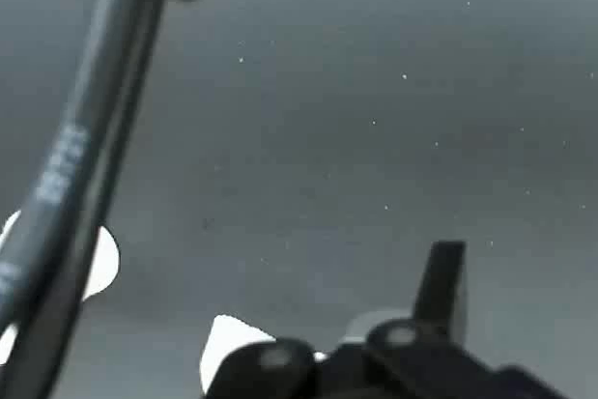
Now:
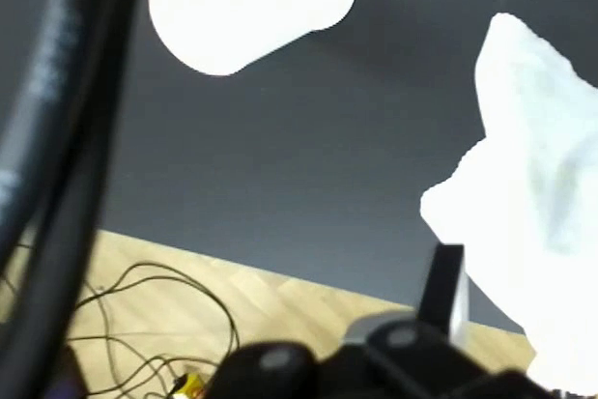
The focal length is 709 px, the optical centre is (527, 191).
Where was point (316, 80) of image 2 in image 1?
[85, 333]
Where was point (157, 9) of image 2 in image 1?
out of view
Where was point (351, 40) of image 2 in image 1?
[114, 300]
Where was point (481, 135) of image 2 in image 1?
hidden
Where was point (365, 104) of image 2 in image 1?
[132, 347]
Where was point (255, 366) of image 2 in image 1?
on the gripper
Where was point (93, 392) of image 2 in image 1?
out of view
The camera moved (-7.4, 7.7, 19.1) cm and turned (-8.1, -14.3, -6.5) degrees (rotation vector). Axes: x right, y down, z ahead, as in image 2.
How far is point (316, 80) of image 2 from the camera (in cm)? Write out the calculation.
In image 1: (85, 333)
Lens distortion: small
Without the rotation = (85, 333) rotated by (8.1, 14.3, 6.5) degrees = (299, 186)
Shift in y = 186 - 80 = 106 px
Pixels from centre = 186 - 191 = -5 px
Depth = (focal length · move down - pixels from centre · move ahead) / shift = (709 · 7.7 - (-5) · 19.1) / 106 = (5459.3 - (-95.5)) / 106 = 5554.8 / 106 = 52.4 cm
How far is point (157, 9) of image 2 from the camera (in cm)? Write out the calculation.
In image 1: out of view, so can't triangulate
Estimated depth ≈ 38.3 cm
